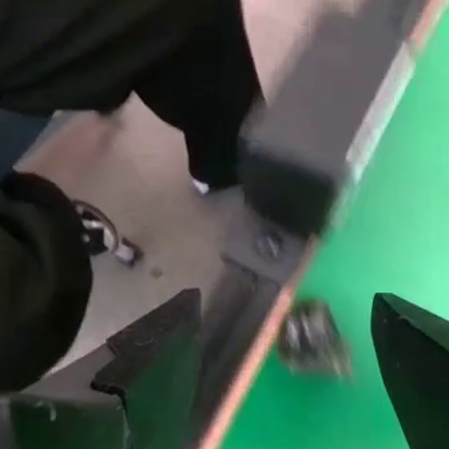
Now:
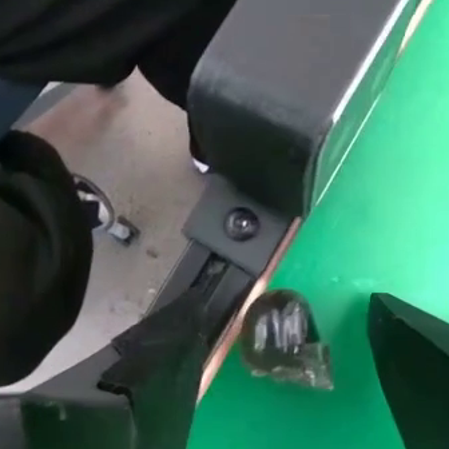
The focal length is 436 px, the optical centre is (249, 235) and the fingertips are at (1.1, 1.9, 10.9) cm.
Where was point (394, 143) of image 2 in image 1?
[391, 169]
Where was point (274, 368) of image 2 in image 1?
[305, 362]
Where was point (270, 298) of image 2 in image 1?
[298, 305]
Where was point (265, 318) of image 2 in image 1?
[296, 322]
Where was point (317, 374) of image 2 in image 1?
[341, 366]
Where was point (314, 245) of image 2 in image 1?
[330, 259]
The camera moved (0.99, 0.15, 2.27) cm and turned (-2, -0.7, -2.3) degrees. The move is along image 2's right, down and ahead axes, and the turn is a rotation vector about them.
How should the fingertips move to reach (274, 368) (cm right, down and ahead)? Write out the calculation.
Match in image 1: (305, 362)
Lens distortion: small
Corrected for the turn = (305, 362) rotated by (2, 0.7, 2.3) degrees = (305, 348)
Disparity in x = 305 - 274 = 31 px
Pixels from centre = 305 - 249 = 56 px
Depth = (focal length · move right - pixels from centre · move ahead) / disparity = (436 · 0.99 - 56 · 2.27) / 31 = (431.64 - 127.12) / 31 = 304.52 / 31 = 9.8 cm
Right of the camera = (x - centre x) · depth / focal length = (274 - 249) · 9.8 / 436 = 0.6 cm
Down from the camera = (y - centre y) · depth / focal length = (368 - 235) · 9.8 / 436 = 3.0 cm
From the fingertips = (right, down, depth) - fingertips = (0.6, 3.0, 9.8) - (1.1, 1.9, 10.9) = (-0.5, 1.1, -1.1) cm
Between the fingers? yes
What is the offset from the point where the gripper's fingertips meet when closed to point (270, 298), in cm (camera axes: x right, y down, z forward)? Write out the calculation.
Match in image 1: (298, 305)
Lens distortion: small
Corrected for the turn = (298, 305) rotated by (2, 0.7, 2.3) degrees = (301, 292)
Disparity in x = 301 - 270 = 31 px
Pixels from centre = 301 - 249 = 52 px
Depth = (focal length · move right - pixels from centre · move ahead) / disparity = (436 · 0.99 - 52 · 2.27) / 31 = (431.64 - 118.04) / 31 = 313.6 / 31 = 10.1 cm
Right of the camera = (x - centre x) · depth / focal length = (270 - 249) · 10.1 / 436 = 0.5 cm
Down from the camera = (y - centre y) · depth / focal length = (298 - 235) · 10.1 / 436 = 1.5 cm
From the fingertips = (right, down, depth) - fingertips = (0.5, 1.5, 10.1) - (1.1, 1.9, 10.9) = (-0.6, -0.4, -0.8) cm
Between the fingers? yes
